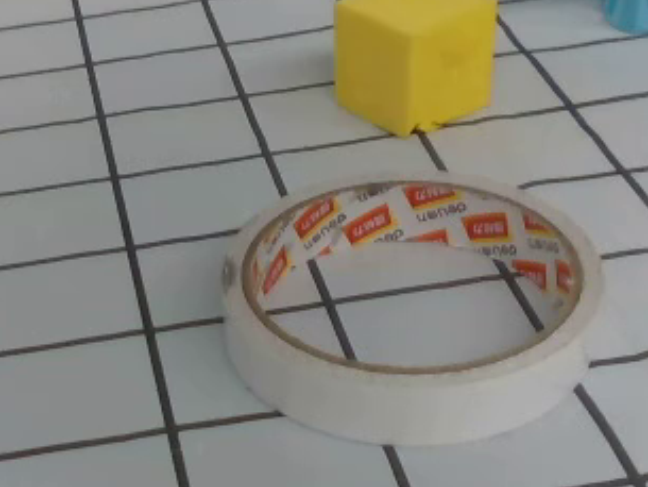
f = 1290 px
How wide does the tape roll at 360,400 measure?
around 9 centimeters

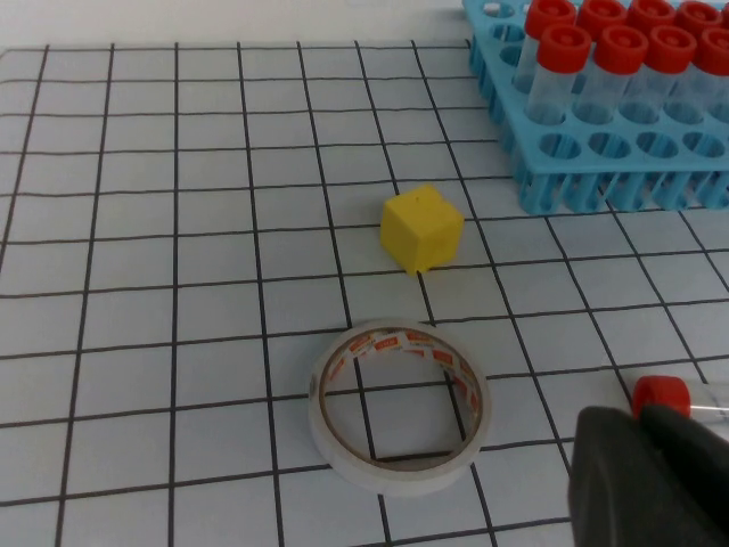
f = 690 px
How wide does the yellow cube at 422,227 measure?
around 5 centimeters

